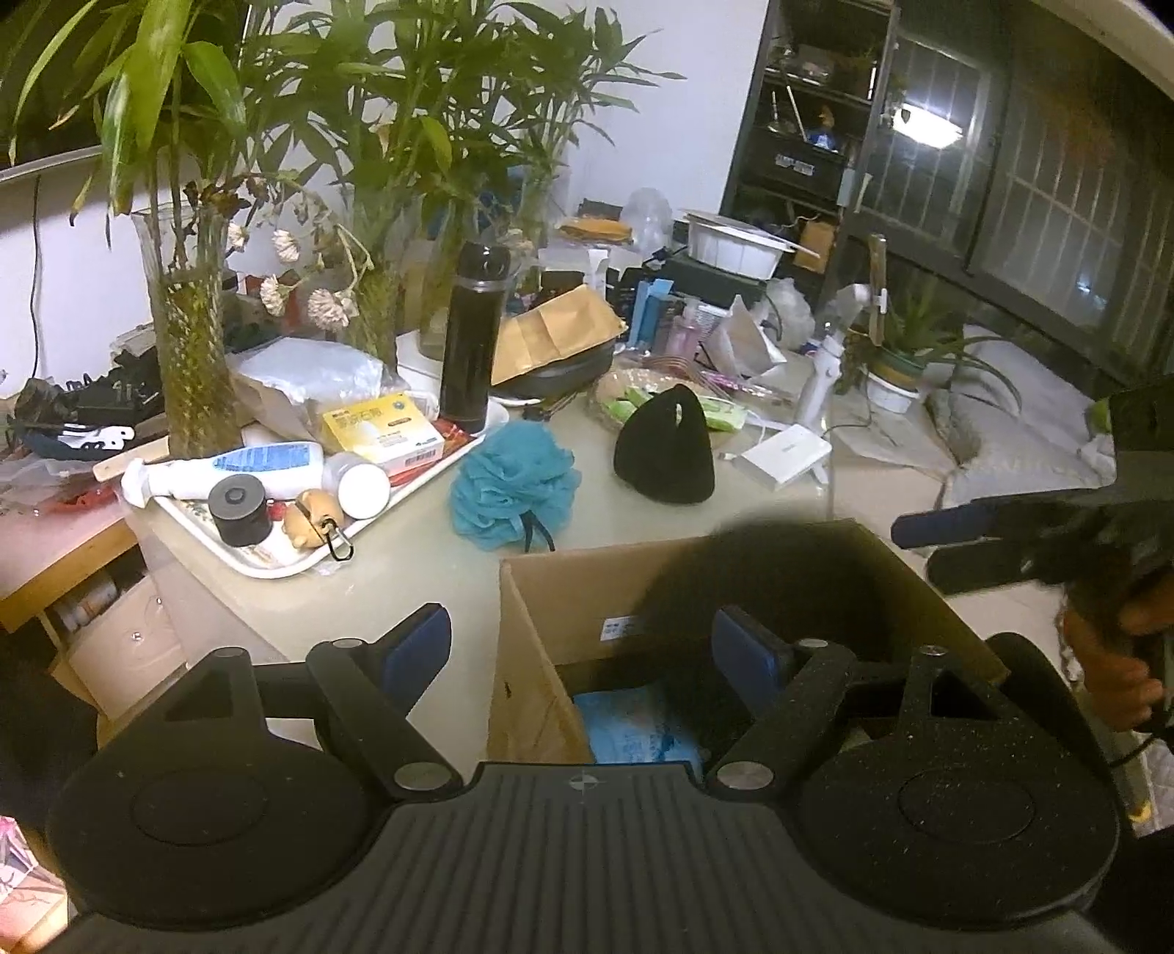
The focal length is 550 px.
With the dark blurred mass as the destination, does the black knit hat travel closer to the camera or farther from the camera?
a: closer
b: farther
a
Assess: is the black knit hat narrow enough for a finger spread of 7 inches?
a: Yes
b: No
a
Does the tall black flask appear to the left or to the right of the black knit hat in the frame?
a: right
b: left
b
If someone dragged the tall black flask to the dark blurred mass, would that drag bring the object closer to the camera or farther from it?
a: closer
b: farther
a
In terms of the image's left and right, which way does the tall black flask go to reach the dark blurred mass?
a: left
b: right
b
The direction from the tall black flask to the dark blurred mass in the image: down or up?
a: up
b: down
b
